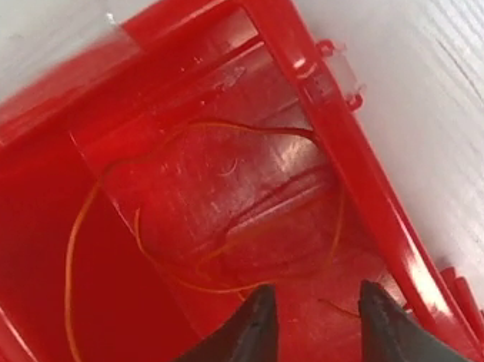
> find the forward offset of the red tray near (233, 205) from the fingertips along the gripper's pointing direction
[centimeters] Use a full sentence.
Projected onto the approach axis, the distance from the fingertips to the red tray comes to 6.1 centimetres.
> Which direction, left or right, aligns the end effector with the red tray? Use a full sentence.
Aligning the TCP with the red tray requires a shift to the left.
